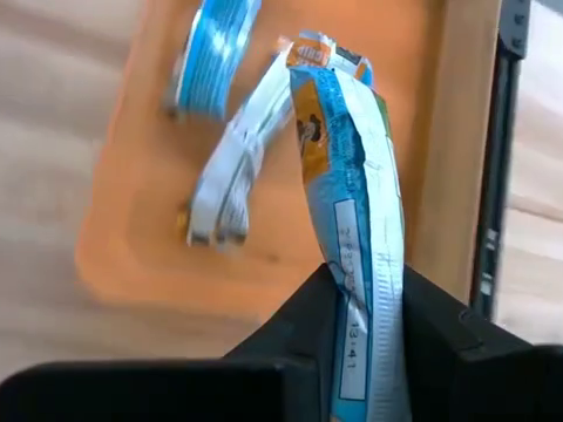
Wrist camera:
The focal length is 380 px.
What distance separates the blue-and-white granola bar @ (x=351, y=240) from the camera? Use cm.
8.2 centimeters or so.

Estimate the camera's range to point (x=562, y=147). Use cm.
Maybe 33.1 centimeters.

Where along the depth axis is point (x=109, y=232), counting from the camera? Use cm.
It's roughly 21.6 centimeters from the lens.

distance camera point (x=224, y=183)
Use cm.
Maybe 20.8 centimeters.

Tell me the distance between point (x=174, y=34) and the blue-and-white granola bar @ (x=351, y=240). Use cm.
They're about 20.4 centimeters apart.

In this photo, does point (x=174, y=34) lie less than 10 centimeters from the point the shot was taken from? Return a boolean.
False

